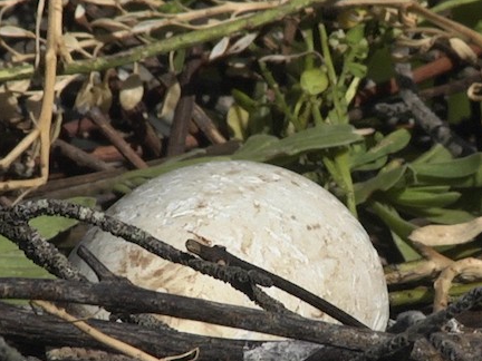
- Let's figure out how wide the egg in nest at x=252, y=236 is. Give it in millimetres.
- 35 millimetres
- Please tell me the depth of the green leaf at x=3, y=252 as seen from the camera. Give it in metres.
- 0.343 metres
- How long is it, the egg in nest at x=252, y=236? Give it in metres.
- 0.059 metres
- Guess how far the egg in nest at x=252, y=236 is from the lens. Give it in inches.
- 12.6 inches
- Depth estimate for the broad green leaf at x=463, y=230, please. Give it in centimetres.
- 36.0 centimetres
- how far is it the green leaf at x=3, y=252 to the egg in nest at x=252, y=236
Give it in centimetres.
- 5.9 centimetres
